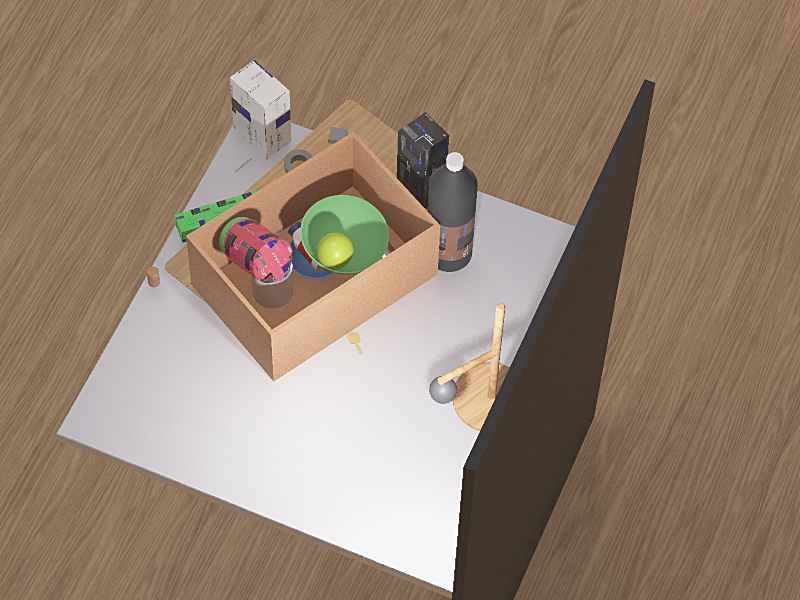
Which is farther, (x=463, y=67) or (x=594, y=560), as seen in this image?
(x=463, y=67)

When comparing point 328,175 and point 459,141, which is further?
point 459,141

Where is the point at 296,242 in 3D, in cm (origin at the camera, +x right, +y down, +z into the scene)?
(-19.3, -10.7, 447.9)

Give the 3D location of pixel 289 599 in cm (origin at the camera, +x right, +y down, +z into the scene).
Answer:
(-22.7, 61.5, 494.4)

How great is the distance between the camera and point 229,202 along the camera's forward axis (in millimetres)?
4542

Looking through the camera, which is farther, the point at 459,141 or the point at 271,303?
the point at 459,141

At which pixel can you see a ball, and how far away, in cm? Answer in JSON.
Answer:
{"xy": [443, 391], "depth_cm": 416.5}

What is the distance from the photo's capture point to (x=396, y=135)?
183.96 inches

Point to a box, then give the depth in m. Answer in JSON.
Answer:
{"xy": [261, 109], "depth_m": 4.510}

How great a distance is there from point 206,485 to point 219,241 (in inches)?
17.66

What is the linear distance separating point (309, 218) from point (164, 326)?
1.097ft

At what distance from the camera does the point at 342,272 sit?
4.375 metres

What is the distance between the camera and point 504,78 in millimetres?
5630

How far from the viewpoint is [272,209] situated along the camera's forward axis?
4.466 m

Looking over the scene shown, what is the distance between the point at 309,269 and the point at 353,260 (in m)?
0.110

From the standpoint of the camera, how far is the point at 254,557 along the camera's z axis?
499.1 cm

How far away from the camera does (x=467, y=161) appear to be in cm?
550.9

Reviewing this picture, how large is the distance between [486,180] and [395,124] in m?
0.258

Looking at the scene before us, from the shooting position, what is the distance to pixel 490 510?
408.8 centimetres
